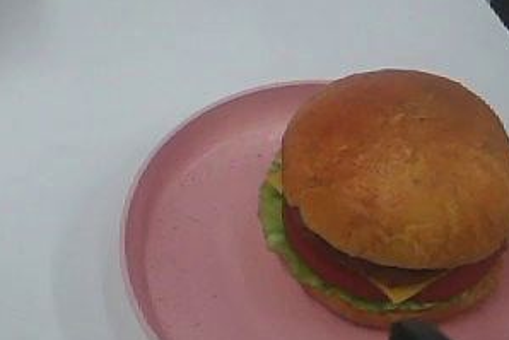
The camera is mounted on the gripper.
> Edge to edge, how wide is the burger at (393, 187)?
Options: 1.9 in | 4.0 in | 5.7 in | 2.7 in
4.0 in
